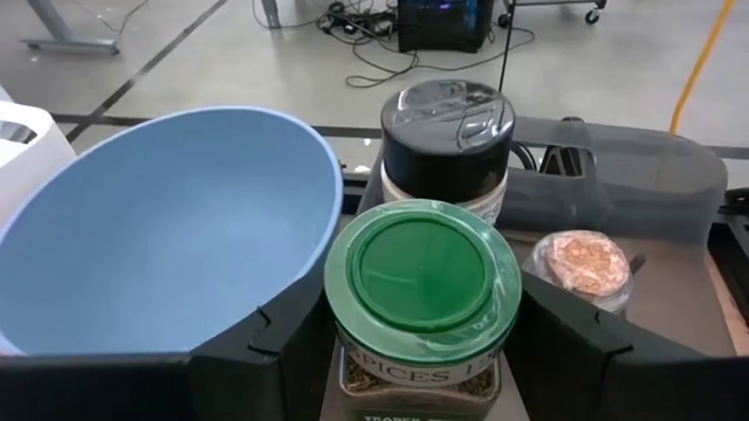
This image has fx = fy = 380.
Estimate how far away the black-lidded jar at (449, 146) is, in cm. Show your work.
True size ≈ 4.2 cm
Edge pixels: (383, 135), (508, 157)
Size in the image = √((508 − 383)² + (157 − 135)²) = 127 px
Depth = focal length × true size / size in the image = 380 × 4.2 / 127 = 12.6 cm
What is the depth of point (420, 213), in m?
0.092
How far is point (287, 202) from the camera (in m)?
0.220
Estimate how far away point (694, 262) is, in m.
0.210
